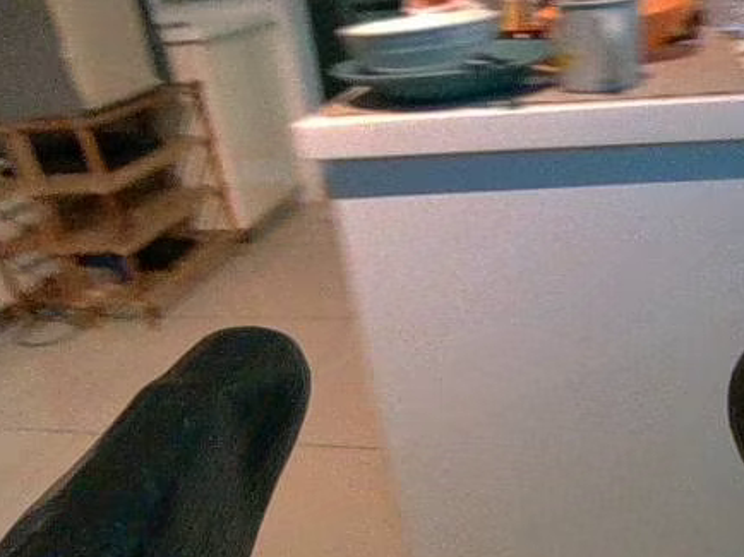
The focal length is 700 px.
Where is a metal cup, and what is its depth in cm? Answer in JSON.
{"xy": [597, 41], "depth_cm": 60.6}
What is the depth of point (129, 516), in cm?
6.1
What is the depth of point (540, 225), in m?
0.663
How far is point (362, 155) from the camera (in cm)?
65.3
